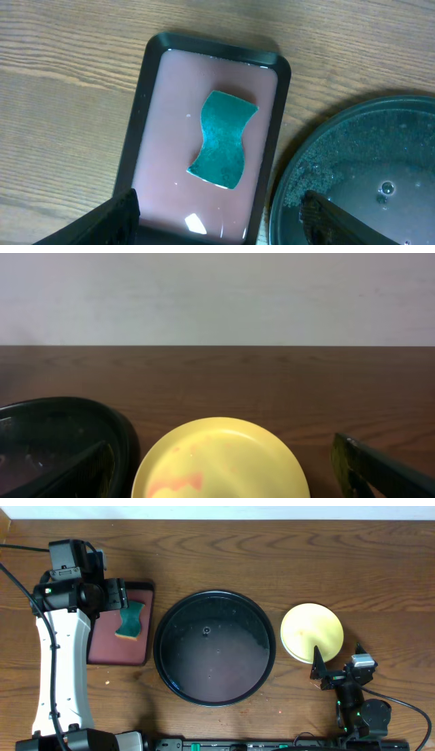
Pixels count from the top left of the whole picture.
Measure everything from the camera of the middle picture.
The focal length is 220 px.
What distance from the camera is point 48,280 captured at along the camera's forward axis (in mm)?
576

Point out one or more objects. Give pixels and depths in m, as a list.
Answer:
- yellow plate (220, 460): 0.291 m

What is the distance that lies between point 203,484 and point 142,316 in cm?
48.5

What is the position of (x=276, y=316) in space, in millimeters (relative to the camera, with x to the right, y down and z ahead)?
(160, -150, 572)

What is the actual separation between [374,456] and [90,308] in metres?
0.695

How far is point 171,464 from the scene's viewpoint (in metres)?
0.284

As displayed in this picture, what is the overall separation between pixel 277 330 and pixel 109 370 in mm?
442

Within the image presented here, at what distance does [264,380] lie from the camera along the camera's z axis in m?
0.466

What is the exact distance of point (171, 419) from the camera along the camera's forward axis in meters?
0.374

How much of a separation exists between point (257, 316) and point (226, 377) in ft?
0.667

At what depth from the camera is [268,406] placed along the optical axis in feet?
1.291

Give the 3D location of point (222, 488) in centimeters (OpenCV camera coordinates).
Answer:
(0.8, 13.3, 25.8)

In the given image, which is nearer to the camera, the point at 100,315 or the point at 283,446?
the point at 283,446

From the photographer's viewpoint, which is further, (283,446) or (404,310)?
(404,310)

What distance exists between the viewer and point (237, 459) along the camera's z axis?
0.951 ft

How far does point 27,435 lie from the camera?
0.345m

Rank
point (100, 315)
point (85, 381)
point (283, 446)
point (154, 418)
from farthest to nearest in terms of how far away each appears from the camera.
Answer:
point (100, 315) > point (85, 381) > point (154, 418) > point (283, 446)

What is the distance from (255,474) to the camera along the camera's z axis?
0.891 ft
